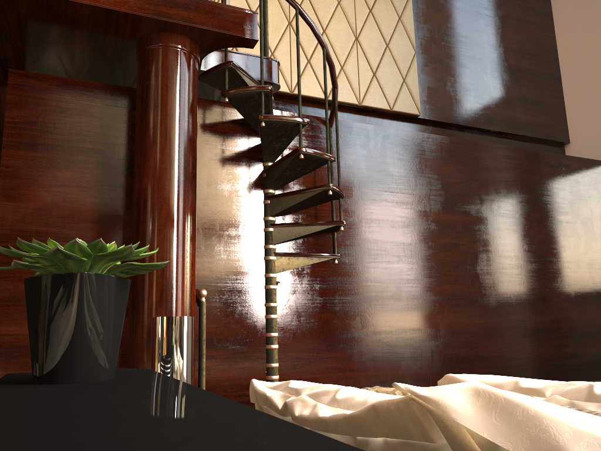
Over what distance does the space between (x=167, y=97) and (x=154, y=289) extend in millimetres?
942

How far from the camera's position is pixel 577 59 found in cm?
522

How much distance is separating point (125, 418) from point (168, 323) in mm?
769

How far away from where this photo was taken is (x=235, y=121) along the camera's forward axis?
3.11 meters

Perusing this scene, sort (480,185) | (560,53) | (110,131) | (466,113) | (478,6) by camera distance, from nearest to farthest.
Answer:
(110,131)
(480,185)
(466,113)
(478,6)
(560,53)

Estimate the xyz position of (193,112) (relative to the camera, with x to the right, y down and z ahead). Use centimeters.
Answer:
(-55, -58, 265)

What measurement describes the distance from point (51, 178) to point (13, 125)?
32 centimetres

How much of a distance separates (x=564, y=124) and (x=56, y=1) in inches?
187

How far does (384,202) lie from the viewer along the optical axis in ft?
11.3

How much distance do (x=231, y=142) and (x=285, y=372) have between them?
1363 millimetres

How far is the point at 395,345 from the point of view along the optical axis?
327 cm

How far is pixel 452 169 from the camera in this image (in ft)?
12.3

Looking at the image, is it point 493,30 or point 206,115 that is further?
point 493,30

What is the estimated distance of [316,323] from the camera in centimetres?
308

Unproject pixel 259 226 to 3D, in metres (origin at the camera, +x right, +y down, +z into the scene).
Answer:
(-0.24, 0.01, 3.05)

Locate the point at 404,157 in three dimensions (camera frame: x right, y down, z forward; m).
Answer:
(0.72, -0.47, 3.58)

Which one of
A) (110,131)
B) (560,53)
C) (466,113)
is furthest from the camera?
(560,53)

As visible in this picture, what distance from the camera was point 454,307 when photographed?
3.52 m

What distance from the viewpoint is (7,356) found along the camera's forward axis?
240 centimetres

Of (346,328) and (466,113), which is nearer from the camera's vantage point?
(346,328)

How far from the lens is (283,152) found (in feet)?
10.5

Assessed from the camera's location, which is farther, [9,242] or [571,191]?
[571,191]

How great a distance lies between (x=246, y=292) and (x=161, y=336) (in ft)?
5.90
